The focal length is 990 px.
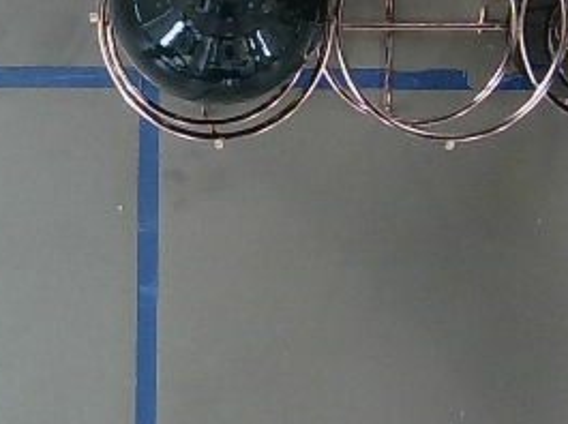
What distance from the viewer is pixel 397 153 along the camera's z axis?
483 mm

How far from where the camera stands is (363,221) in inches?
19.22

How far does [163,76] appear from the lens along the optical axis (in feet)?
1.00

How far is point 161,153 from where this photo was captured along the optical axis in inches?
18.61

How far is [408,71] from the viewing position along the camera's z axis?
1.566 ft

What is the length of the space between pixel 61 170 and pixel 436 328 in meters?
0.20

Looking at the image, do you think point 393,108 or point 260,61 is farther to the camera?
point 393,108

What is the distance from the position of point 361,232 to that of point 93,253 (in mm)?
131

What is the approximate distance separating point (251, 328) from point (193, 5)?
0.25 metres

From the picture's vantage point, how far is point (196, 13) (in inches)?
10.88

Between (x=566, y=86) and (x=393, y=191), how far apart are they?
97mm

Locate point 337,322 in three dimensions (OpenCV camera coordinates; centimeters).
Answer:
(2.6, 5.4, 49.6)

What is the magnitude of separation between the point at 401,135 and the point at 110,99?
0.464 feet

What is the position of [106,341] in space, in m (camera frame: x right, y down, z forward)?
(-0.087, 0.063, 0.488)

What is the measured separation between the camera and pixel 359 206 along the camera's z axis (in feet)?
1.60

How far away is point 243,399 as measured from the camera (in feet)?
1.64

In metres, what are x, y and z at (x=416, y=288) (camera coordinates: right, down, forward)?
(0.065, 0.037, 0.497)

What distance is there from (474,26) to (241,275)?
6.45 inches

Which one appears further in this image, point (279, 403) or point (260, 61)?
point (279, 403)

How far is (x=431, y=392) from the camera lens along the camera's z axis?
0.51 metres
